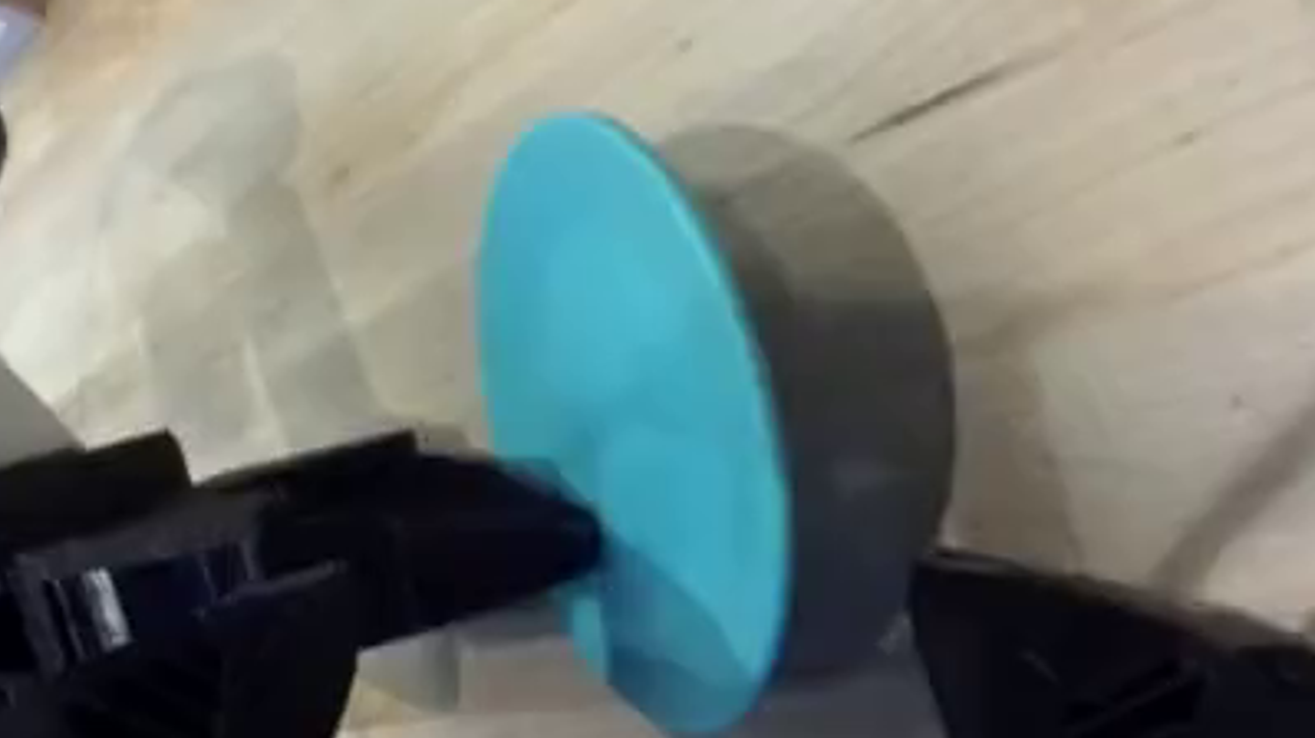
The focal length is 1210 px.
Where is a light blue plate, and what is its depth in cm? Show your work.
Pixel: (624, 367)
Endpoints: (531, 128), (740, 715)
Size in pixels = √((740 - 531)² + (715 - 128)²) = 623 px
Real size ≈ 11.1 cm
Depth = focal length × real size / size in pixels = 1210 × 11.1 / 623 = 21.6 cm
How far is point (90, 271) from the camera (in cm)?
43.0
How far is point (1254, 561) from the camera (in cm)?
17.3
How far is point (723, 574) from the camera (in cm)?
19.8
